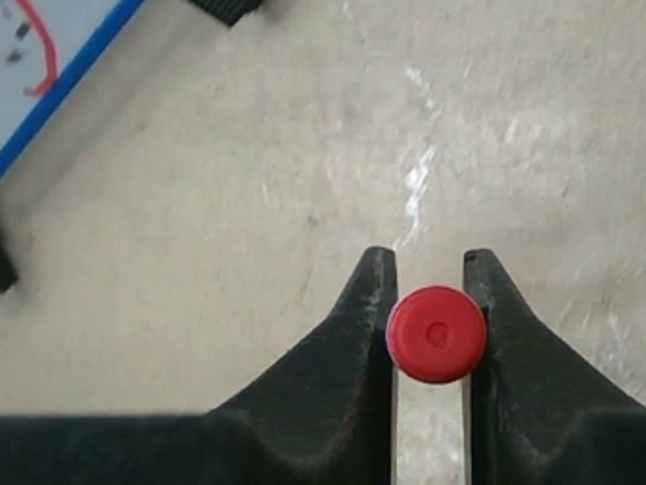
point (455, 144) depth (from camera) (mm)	211
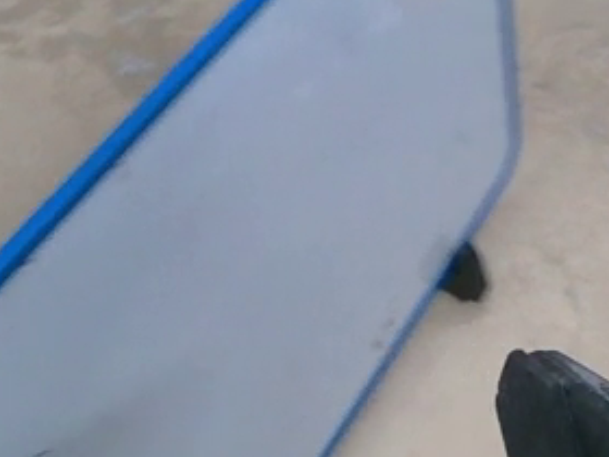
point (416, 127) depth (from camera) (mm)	375
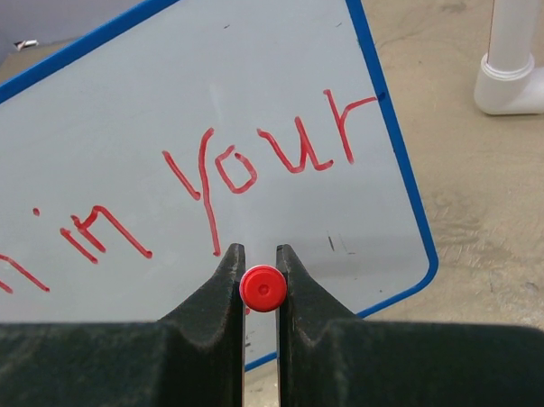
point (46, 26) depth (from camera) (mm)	655
